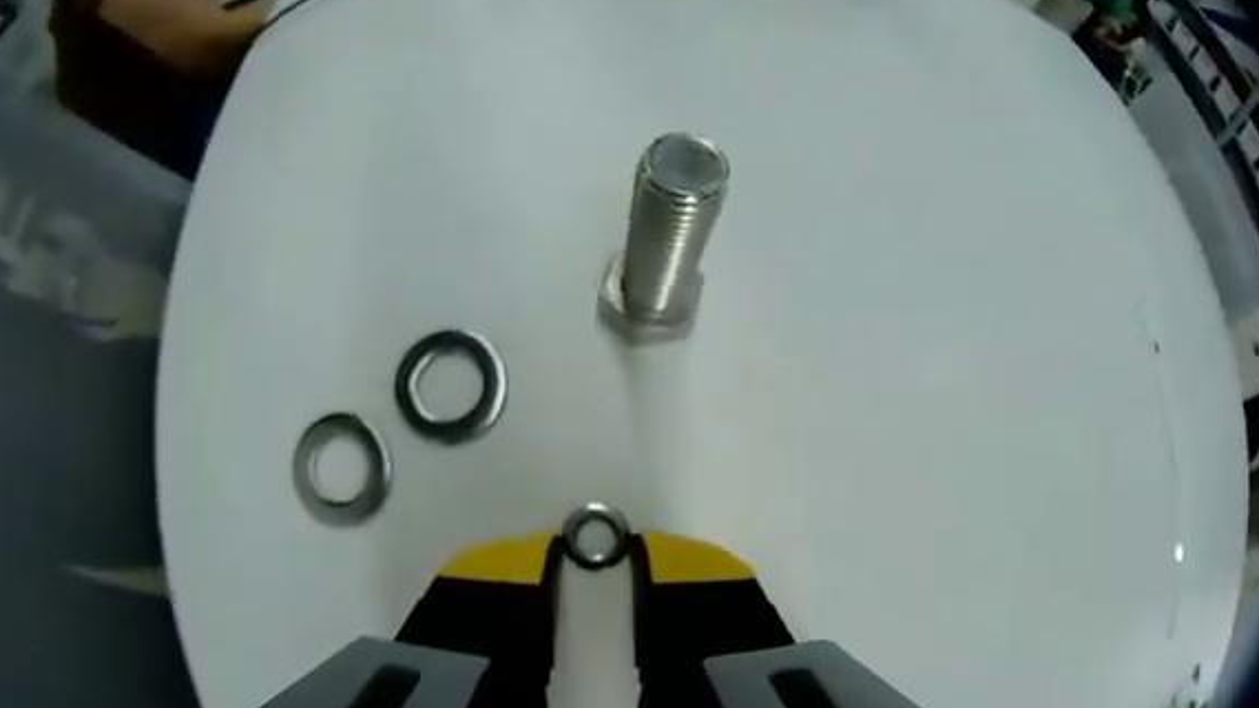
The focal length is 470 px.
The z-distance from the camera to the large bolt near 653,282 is 12.0 centimeters.
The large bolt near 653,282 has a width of 1.8 centimeters.
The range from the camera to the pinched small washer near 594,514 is 12.6 centimeters.
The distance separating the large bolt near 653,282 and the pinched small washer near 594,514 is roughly 6.7 centimeters.
